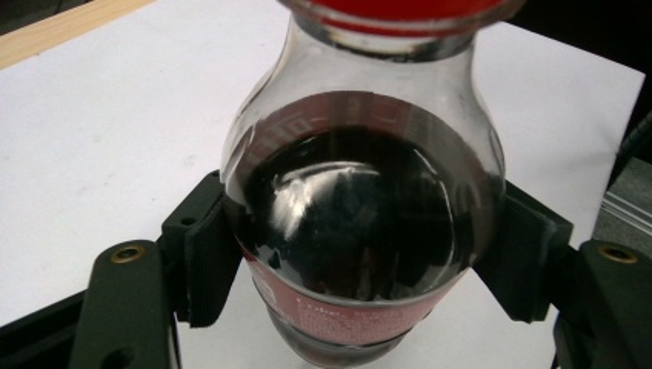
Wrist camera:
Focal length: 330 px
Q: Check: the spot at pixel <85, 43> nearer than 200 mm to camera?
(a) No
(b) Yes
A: a
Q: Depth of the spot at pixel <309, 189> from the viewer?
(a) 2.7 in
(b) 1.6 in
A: a
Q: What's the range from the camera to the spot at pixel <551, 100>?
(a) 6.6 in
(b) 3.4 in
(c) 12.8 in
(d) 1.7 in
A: c
